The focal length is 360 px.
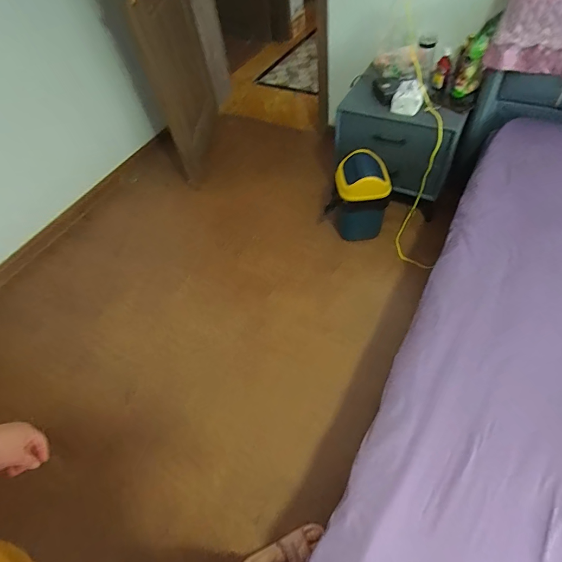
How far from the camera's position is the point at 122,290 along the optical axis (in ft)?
5.525

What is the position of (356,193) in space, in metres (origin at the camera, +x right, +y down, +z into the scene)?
(0.301, -0.349, 1.434)

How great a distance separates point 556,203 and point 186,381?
1416mm

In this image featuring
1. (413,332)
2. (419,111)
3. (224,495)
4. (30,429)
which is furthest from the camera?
(419,111)

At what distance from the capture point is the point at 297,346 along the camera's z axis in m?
1.402

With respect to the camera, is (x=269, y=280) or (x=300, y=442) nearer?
(x=300, y=442)

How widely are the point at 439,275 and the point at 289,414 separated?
71.0 cm

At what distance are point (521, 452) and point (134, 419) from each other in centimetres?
124.4

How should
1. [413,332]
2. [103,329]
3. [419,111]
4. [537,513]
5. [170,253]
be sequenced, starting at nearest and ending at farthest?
[537,513], [413,332], [419,111], [103,329], [170,253]

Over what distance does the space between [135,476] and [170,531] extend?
239 mm

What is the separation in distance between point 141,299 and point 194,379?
475 millimetres

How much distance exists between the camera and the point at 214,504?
1127 mm

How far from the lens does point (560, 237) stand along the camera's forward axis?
3.410 feet

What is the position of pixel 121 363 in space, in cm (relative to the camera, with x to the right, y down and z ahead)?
(-66.8, 34.6, 149.9)

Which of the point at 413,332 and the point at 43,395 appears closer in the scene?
the point at 413,332

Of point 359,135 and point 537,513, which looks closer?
point 537,513

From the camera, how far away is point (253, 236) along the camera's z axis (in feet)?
5.694

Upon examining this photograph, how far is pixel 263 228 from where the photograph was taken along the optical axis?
1.766 metres

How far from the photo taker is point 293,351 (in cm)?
139.8

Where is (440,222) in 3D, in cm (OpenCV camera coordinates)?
(75.1, -27.4, 168.4)

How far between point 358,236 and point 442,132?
0.526 metres

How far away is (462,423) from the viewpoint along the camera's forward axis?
0.766 meters

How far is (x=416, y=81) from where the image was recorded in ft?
4.753
